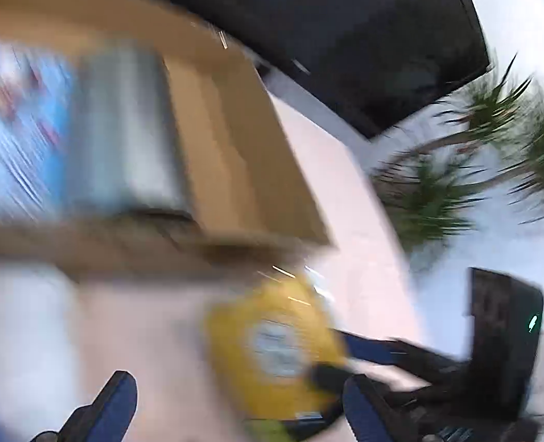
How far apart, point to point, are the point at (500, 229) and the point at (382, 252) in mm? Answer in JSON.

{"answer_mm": 1123}

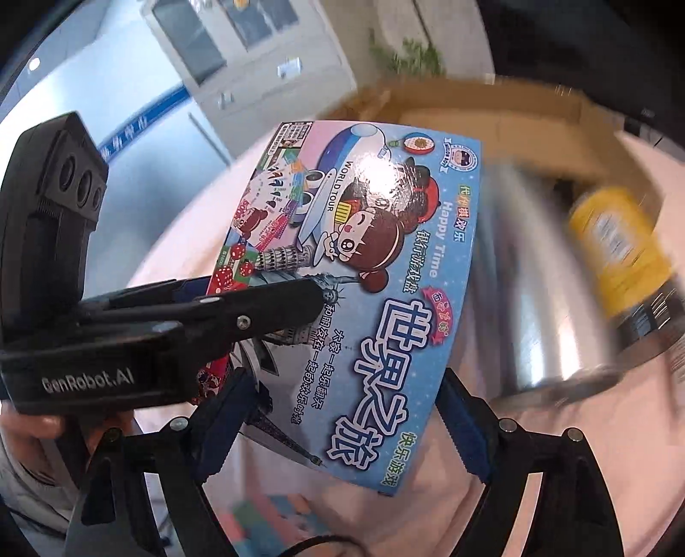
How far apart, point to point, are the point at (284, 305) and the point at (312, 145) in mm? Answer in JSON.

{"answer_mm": 100}

